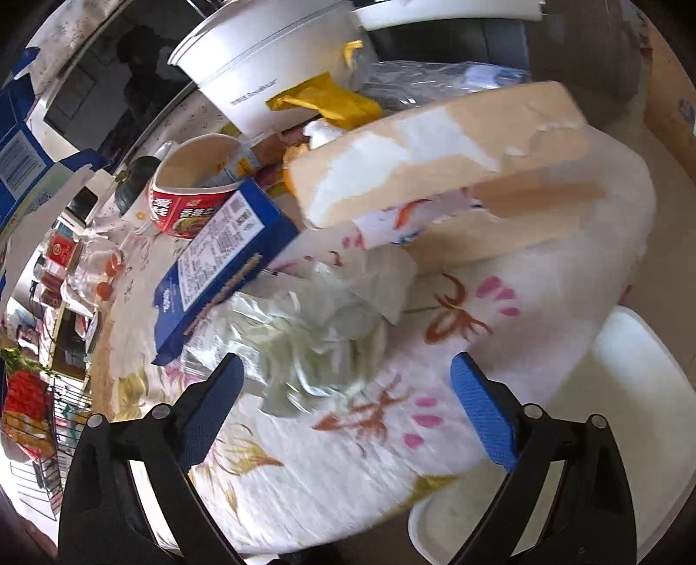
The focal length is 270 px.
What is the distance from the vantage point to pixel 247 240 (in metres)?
0.180

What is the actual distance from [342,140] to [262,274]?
0.129m

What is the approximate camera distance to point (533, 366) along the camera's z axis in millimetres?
97

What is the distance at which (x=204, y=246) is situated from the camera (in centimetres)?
20.6

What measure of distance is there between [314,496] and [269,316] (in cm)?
10.4

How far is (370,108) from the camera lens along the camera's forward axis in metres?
0.180

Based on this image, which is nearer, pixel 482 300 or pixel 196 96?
pixel 482 300

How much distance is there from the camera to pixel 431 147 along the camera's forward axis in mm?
79

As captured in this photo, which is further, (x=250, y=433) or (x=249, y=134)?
(x=249, y=134)

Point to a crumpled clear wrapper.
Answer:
(305,348)

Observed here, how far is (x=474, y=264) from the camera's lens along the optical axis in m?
0.129

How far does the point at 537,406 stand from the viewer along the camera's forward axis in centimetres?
6.4

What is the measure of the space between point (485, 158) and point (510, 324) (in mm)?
77

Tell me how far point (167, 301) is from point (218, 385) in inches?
6.42

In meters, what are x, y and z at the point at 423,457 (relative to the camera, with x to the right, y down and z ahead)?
(0.035, 0.080, 0.101)

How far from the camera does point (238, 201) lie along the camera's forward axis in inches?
8.30

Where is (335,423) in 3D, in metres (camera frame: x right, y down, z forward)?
(-0.006, 0.073, 0.126)

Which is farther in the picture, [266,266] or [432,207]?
[266,266]
